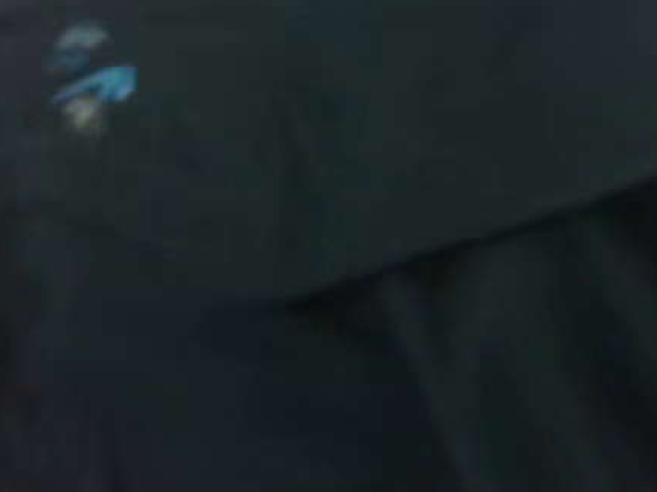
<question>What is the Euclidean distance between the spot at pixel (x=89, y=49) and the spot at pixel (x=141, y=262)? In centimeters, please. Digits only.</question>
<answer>10.7</answer>
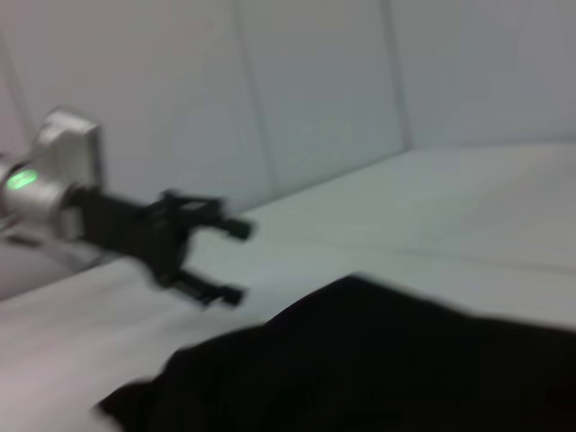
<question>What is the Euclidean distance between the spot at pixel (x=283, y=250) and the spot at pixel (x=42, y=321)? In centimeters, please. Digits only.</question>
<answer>30.0</answer>
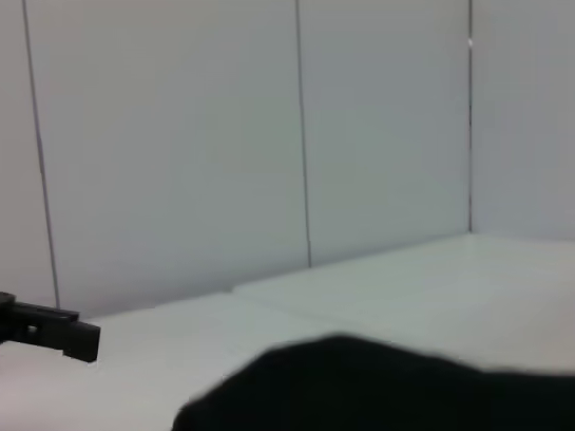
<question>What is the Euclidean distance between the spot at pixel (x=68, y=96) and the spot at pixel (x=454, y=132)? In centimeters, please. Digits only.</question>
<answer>70.8</answer>
